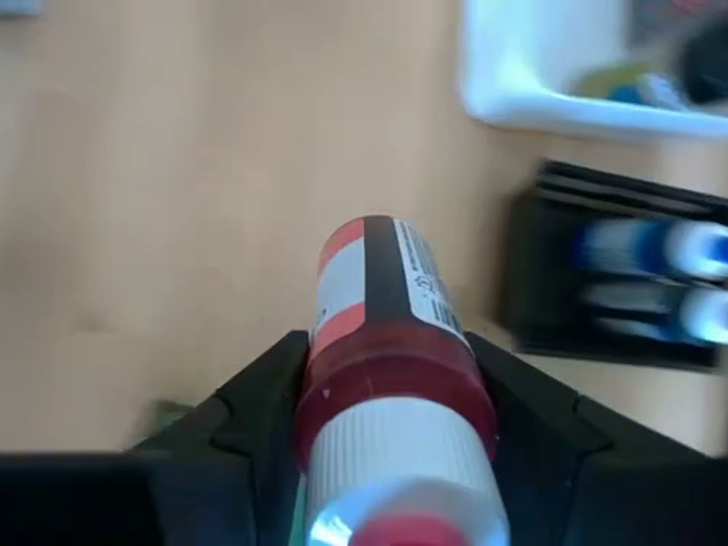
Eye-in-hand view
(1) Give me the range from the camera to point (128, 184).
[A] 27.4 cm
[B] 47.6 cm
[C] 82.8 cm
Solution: [A]
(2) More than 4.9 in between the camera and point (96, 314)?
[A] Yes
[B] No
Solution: [A]
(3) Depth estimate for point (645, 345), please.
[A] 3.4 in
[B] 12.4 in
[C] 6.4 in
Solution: [B]
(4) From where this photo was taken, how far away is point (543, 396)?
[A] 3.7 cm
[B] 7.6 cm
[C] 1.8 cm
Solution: [B]
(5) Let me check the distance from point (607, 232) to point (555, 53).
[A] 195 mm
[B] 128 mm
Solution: [B]
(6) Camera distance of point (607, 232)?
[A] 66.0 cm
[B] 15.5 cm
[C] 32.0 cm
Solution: [C]
